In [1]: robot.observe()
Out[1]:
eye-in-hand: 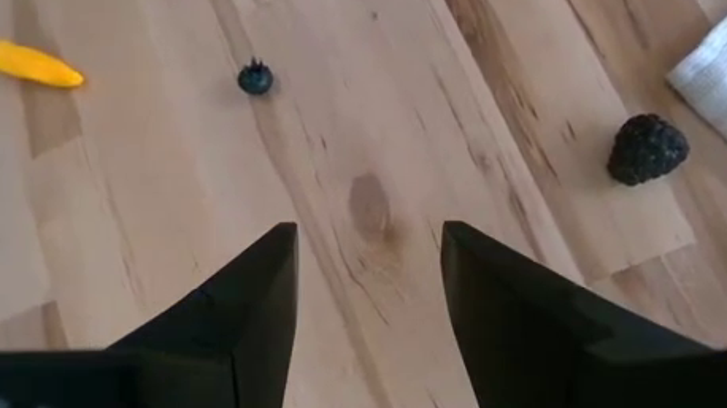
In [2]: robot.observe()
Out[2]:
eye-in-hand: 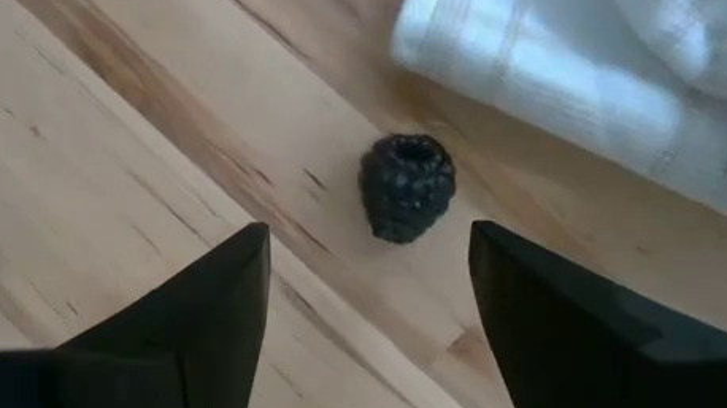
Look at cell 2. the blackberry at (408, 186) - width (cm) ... 2.1
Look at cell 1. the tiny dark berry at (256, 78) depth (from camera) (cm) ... 22.4
